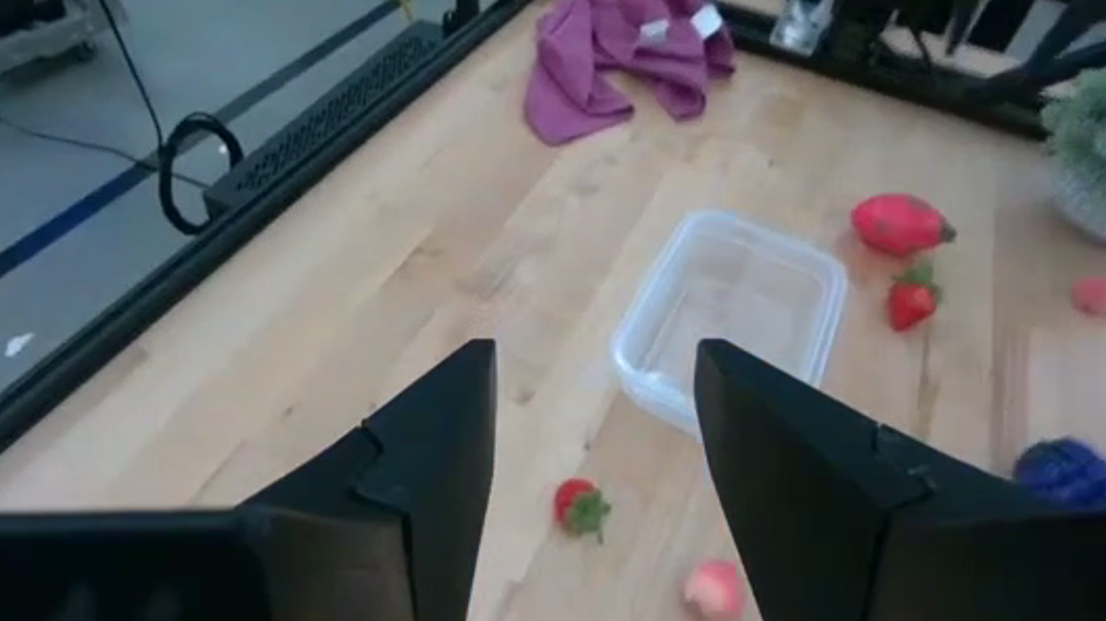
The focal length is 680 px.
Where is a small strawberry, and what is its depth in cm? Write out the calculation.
Pixel: (914, 293)
Opposite edges: (888, 308), (934, 285)
Size in the image = √((934 − 888)² + (308 − 285)²) = 51 px
Real size ≈ 3.6 cm
Distance = focal length × real size / size in the image = 680 × 3.6 / 51 = 48.0 cm
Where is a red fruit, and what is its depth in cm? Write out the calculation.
Pixel: (900, 226)
Opposite edges: (903, 195), (903, 256)
Size in the image = 256 − 195 = 61 px
Real size ≈ 4.9 cm
Distance = focal length × real size / size in the image = 680 × 4.9 / 61 = 54.6 cm
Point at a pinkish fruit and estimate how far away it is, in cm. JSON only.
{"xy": [713, 586], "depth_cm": 35.2}
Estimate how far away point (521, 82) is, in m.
0.69
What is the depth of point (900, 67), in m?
0.73
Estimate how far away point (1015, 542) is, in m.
0.04
